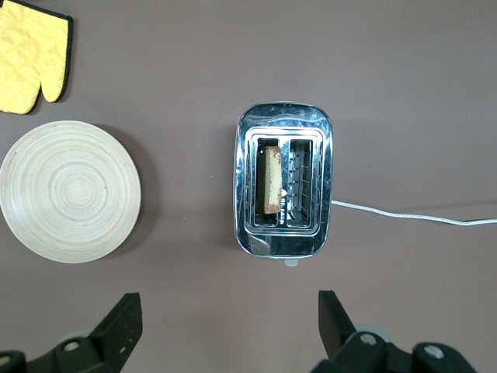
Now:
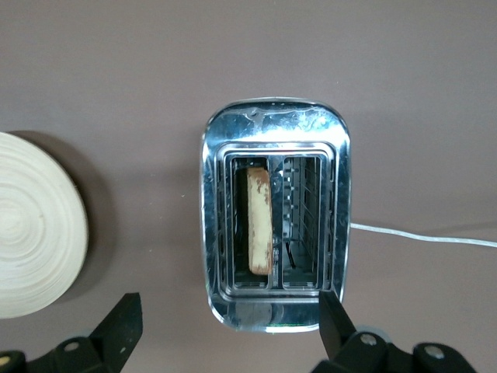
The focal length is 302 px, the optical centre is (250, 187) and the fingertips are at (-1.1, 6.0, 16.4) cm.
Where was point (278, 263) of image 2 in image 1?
[284, 209]
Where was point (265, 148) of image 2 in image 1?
[278, 133]
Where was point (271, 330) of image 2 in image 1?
[278, 257]
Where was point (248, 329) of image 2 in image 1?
[262, 256]
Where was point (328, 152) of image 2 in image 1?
[318, 137]
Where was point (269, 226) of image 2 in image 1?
[280, 178]
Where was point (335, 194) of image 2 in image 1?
[322, 164]
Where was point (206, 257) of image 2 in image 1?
[237, 203]
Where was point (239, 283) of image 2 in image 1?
[257, 224]
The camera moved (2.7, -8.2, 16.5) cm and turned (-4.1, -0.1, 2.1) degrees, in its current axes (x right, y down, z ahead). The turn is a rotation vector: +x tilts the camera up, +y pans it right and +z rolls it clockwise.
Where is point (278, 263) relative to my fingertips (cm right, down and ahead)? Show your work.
Match in image 1: (284, 209)
Lens distortion: small
Without the rotation = (284, 209) rotated by (4.1, 0.1, -2.1) degrees = (285, 186)
Shift in y = 186 - 263 = -77 px
Pixels from centre = 186 - 187 = -1 px
Depth = (focal length * move down - pixels from centre * move ahead) / shift = (302 * (-8.2) - (-1) * 16.5) / (-77) = (-2476.4 - (-16.5)) / (-77) = -2459.9 / (-77) = 31.9 cm
Right of the camera = (x - centre x) * depth / focal length = (278 - 250) * 31.9 / 302 = 3.0 cm
Down from the camera = (y - centre y) * depth / focal length = (263 - 187) * 31.9 / 302 = 8.0 cm
From the fingertips = (right, down, depth) - fingertips = (3.0, 8.0, 31.9) - (-1.1, 6.0, 16.4) = (4.1, 2.0, 15.5) cm
Between the fingers? no
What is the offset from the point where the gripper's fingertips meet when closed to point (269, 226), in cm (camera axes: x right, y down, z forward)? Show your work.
Match in image 1: (280, 178)
Lens distortion: small
Without the rotation = (280, 178) rotated by (4.1, 0.1, -2.1) degrees = (280, 155)
Shift in y = 155 - 226 = -71 px
Pixels from centre = 155 - 187 = -32 px
Depth = (focal length * move down - pixels from centre * move ahead) / shift = (302 * (-8.2) - (-32) * 16.5) / (-71) = (-2476.4 - (-528)) / (-71) = -1948.4 / (-71) = 27.4 cm
Right of the camera = (x - centre x) * depth / focal length = (269 - 250) * 27.4 / 302 = 1.7 cm
Down from the camera = (y - centre y) * depth / focal length = (226 - 187) * 27.4 / 302 = 3.5 cm
From the fingertips = (right, down, depth) - fingertips = (1.7, 3.5, 27.4) - (-1.1, 6.0, 16.4) = (2.8, -2.5, 11.0) cm
Between the fingers? no
